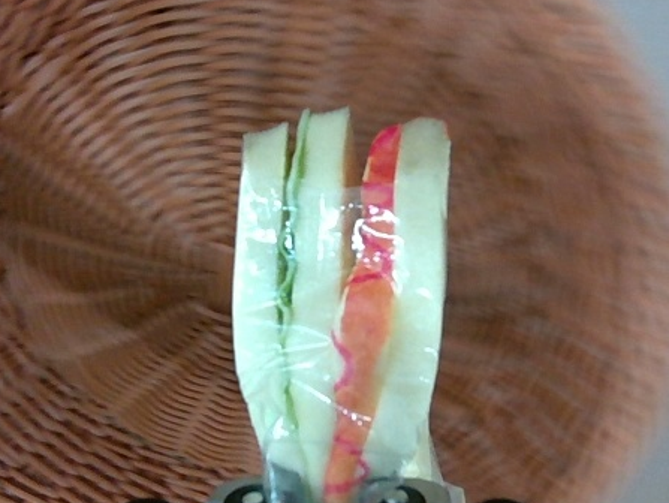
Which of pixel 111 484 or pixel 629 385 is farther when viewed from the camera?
pixel 111 484

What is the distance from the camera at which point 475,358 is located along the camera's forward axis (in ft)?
0.776

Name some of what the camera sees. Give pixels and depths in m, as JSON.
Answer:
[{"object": "sandwich", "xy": [344, 349], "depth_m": 0.120}, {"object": "basket", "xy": [83, 199], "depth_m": 0.234}]

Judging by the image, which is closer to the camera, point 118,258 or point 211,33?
point 211,33

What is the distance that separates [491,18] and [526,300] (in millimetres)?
110

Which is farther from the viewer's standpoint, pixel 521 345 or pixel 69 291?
pixel 69 291

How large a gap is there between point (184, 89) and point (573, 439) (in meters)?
0.188

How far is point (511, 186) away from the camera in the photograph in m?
0.205

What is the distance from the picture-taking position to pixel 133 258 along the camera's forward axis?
0.244 metres

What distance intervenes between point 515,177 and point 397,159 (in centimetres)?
9.6

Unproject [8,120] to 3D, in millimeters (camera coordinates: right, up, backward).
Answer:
(-121, 49, -228)

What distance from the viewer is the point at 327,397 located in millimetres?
120

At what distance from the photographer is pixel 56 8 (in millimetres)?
204

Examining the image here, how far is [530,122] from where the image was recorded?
179mm

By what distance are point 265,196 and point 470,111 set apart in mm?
104

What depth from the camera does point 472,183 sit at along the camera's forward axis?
209 millimetres

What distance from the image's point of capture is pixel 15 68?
0.218 metres

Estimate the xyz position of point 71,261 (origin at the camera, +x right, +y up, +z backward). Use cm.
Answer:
(-10.7, -0.4, -24.7)
